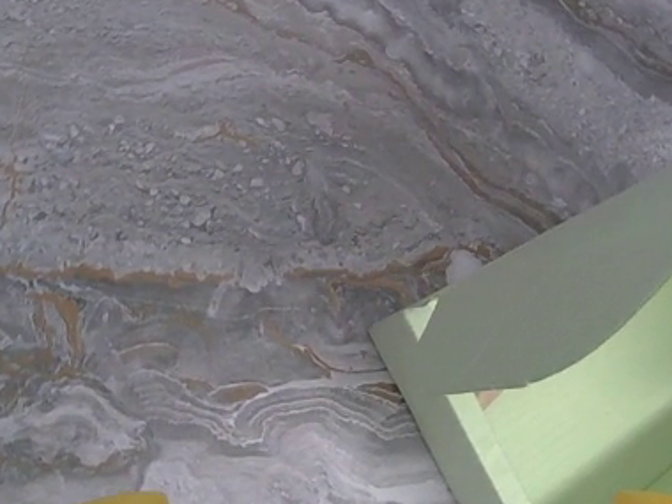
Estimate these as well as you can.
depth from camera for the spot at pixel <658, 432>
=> From where the picture was taken, the spot at pixel <658, 432> is about 25.9 centimeters away.
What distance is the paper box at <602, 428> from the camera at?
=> The z-distance from the camera to the paper box at <602, 428> is 25.0 centimeters.
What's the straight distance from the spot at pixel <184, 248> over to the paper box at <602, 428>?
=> Taking depth into account, the spot at pixel <184, 248> and the paper box at <602, 428> are 16.3 centimeters apart.
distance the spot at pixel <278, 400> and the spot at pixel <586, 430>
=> From the spot at pixel <278, 400> to the spot at pixel <586, 430> it is 11.6 centimeters.
